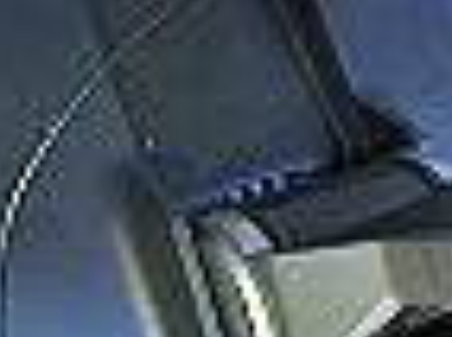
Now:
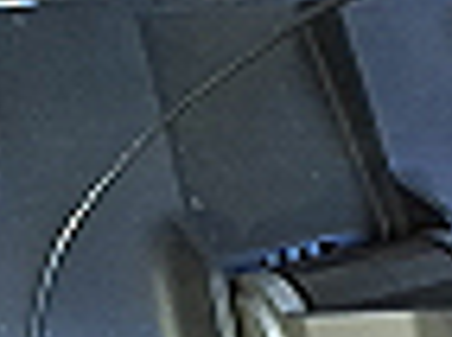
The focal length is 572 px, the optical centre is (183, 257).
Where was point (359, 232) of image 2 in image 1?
[322, 158]
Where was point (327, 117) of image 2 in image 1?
[280, 38]
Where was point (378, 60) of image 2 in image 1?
out of view
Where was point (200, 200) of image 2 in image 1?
[155, 142]
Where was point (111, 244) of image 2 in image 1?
[64, 199]
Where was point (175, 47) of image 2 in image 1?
out of view
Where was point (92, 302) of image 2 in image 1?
[51, 262]
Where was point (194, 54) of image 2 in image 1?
out of view
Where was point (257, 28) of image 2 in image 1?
out of view
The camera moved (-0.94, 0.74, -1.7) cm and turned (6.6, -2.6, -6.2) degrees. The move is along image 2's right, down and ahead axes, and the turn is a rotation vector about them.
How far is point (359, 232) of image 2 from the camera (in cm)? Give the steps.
In image 1: (322, 158)
Lens distortion: small
Corrected for the turn = (322, 158) rotated by (-6.6, 2.6, 6.2) degrees = (354, 241)
Disparity in y = 241 - 232 = 9 px, too small to triangulate
Depth by eye ≈ 49.9 cm
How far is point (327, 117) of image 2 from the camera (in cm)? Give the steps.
In image 1: (280, 38)
Lens distortion: small
Corrected for the turn = (280, 38) rotated by (-6.6, 2.6, 6.2) degrees = (322, 122)
Disparity in x = 322 - 327 = -5 px, too small to triangulate
Depth by eye ≈ 52.5 cm
